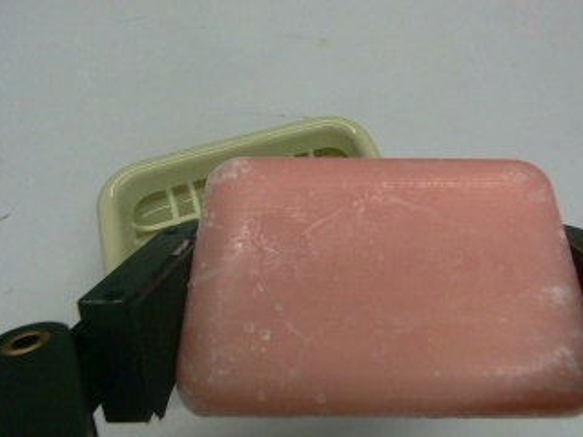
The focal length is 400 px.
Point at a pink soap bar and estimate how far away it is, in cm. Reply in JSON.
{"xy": [385, 303], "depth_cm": 7.0}
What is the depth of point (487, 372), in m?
0.065
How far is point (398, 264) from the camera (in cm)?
7.3
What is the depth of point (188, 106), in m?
0.232
